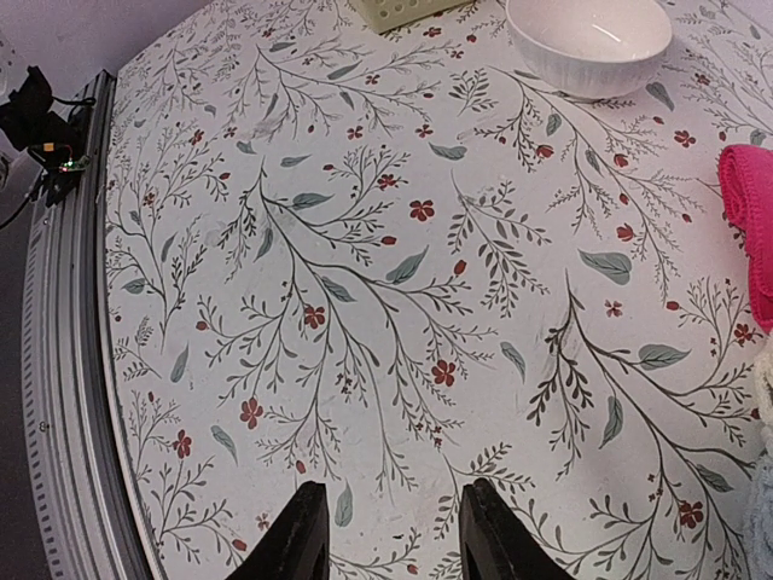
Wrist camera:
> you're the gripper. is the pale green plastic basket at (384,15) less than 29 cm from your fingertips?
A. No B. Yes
A
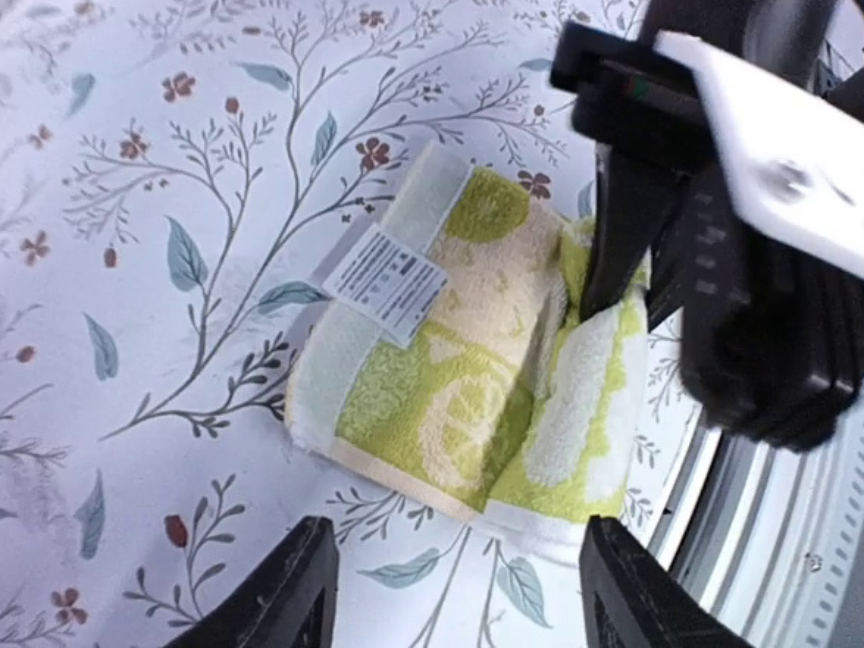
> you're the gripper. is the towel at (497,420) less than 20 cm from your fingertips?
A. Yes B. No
A
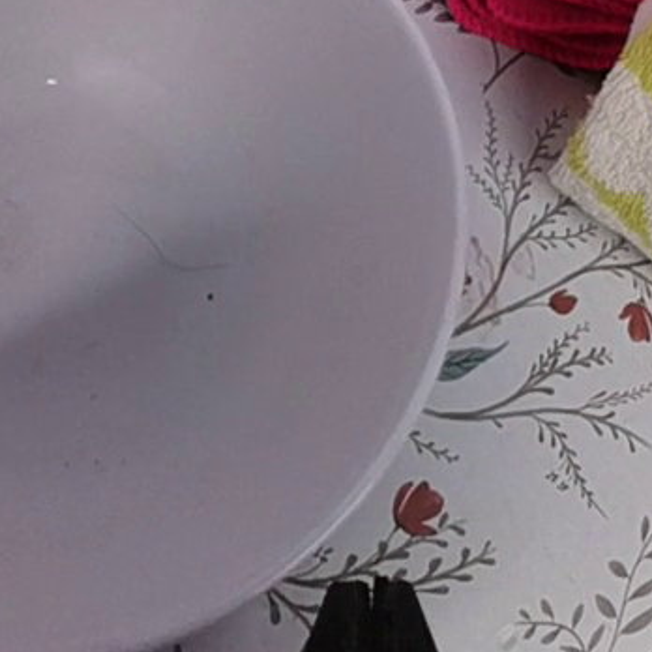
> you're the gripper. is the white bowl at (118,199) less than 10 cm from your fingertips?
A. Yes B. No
A
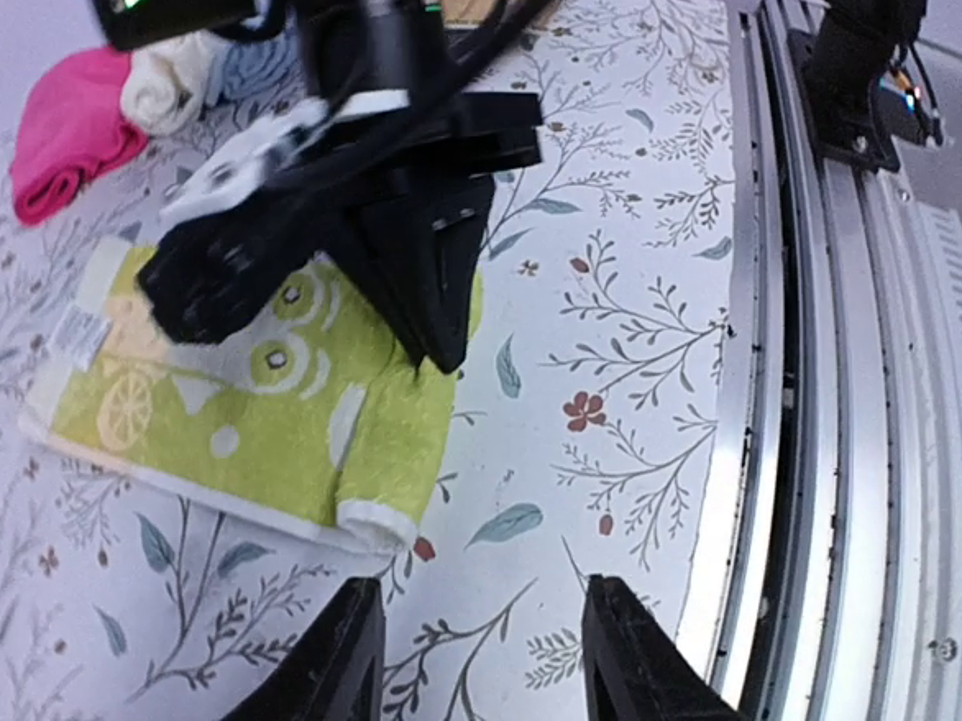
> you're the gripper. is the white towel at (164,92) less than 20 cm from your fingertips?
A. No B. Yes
A
